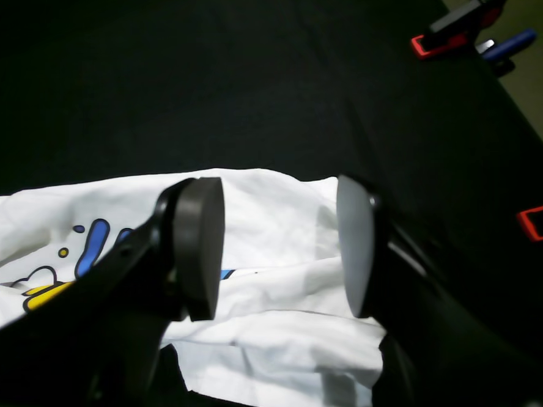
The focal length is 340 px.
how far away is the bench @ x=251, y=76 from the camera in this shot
~0.41 metres
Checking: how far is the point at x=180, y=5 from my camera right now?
~0.48 metres
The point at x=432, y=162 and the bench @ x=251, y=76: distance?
~0.23 metres
